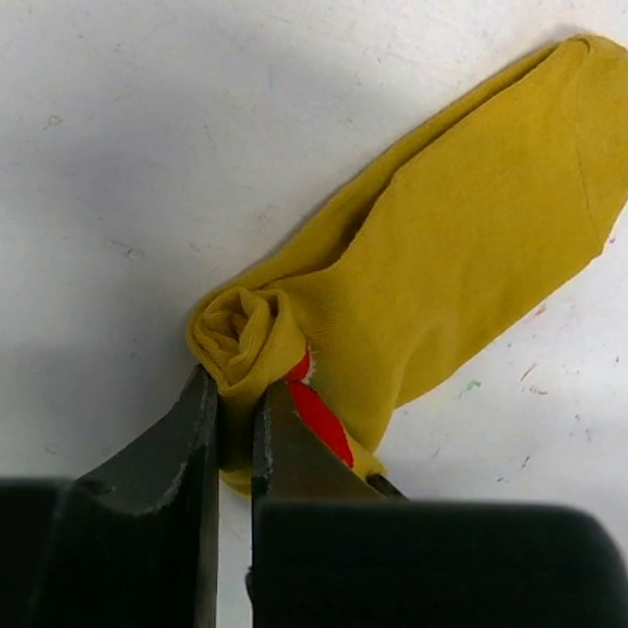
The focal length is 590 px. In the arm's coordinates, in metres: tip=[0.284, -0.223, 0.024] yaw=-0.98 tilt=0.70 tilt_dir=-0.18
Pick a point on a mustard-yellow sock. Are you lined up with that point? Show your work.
Mustard-yellow sock: at (466, 248)
Spot straight below the gripper: (218, 354)
Error right in the picture ≈ 0.081 m
Error up in the picture ≈ 0.022 m
Picture right, in the arm's axes = (cos(yaw), sin(yaw)) = (cos(-0.98), sin(-0.98)) = (0.557, -0.830)
Picture up, in the arm's axes = (-sin(yaw), cos(yaw)) = (0.830, 0.557)
Move = error right × picture right + error up × picture up = 0.081 × (0.557, -0.830) + 0.022 × (0.830, 0.557) = (0.063, -0.055) m
Target = tip + move = (0.284, -0.223) + (0.063, -0.055) = (0.347, -0.278) m
Length of the move = √(0.063² + (-0.055)²) = 0.084 m
Lined up (within 0.02 m)? 0.084 ≥ 0.02, so no
